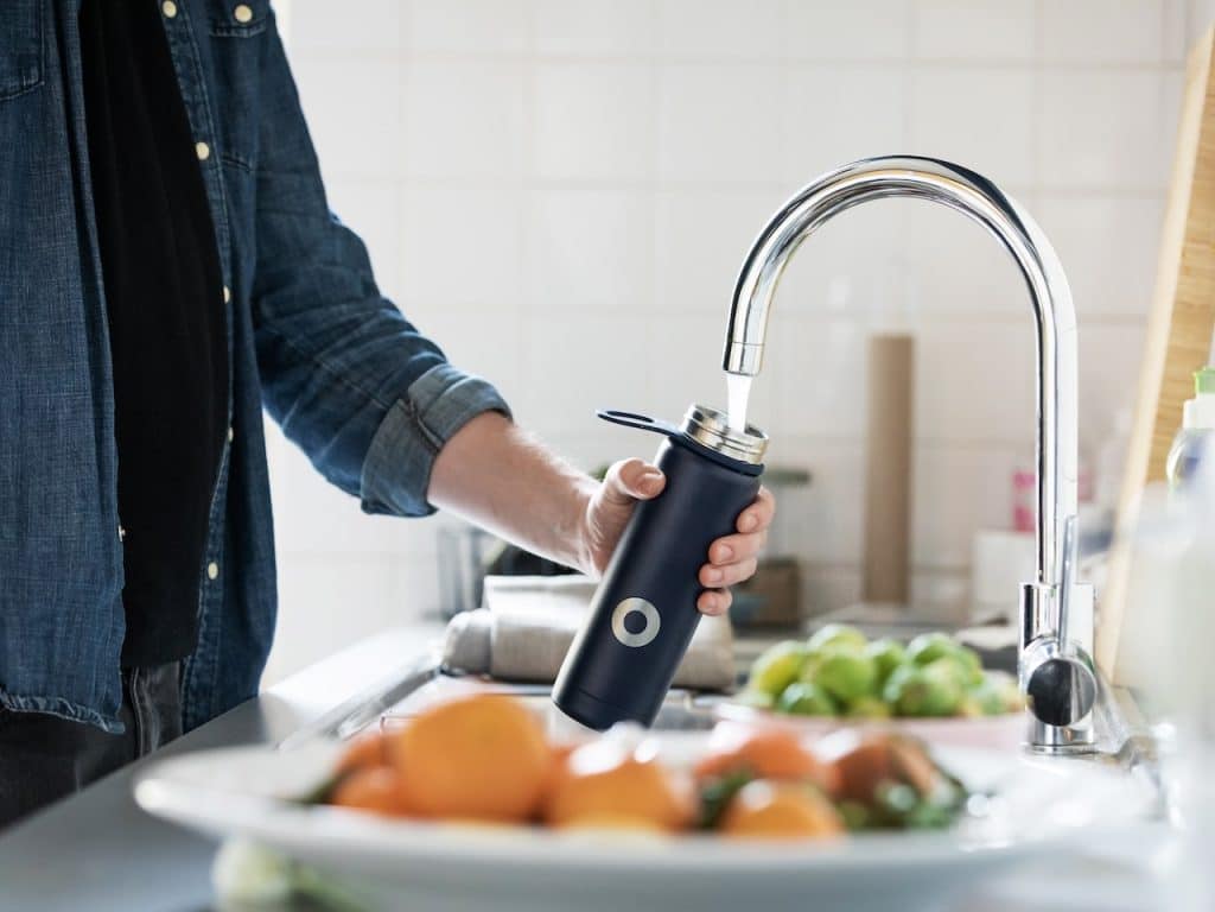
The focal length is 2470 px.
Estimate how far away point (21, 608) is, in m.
1.86
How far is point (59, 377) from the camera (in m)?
1.86
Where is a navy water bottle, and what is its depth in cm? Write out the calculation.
Pixel: (660, 570)
Edge pixels: (592, 726), (723, 415)
Size in pixels = √((723 − 592)² + (726 − 415)²) = 337 px
Actual size ≈ 22.5 cm
Distance from the camera = focal length × actual size / size in pixels = 2470 × 22.5 / 337 = 164.9 cm
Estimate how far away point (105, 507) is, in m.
1.89
